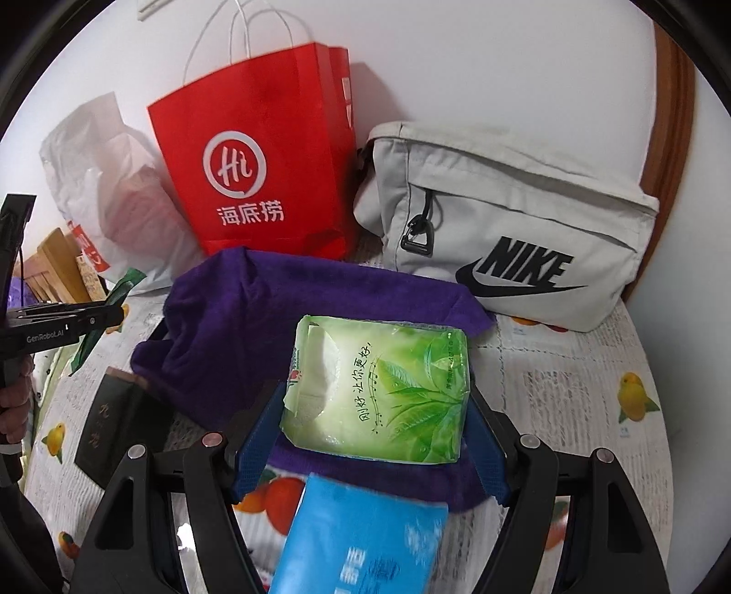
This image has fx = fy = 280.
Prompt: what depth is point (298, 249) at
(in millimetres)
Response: 334 millimetres.

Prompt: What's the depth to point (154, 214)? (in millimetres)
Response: 292 millimetres.

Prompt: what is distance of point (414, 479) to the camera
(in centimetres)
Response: 18.3 centimetres.

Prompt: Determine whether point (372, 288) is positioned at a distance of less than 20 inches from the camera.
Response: Yes.

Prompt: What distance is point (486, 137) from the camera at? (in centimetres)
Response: 20.7 centimetres.

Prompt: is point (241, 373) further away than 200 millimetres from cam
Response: Yes.

